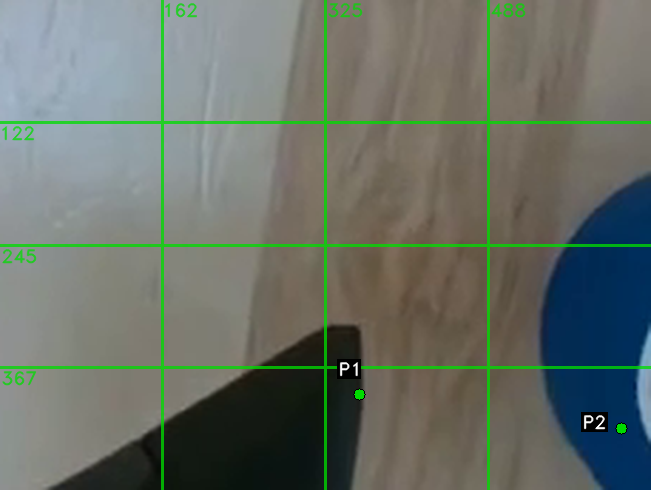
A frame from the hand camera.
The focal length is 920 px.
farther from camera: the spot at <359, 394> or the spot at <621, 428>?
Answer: the spot at <621, 428>
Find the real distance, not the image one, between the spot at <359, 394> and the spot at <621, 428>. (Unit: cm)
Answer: approx. 4.6 cm
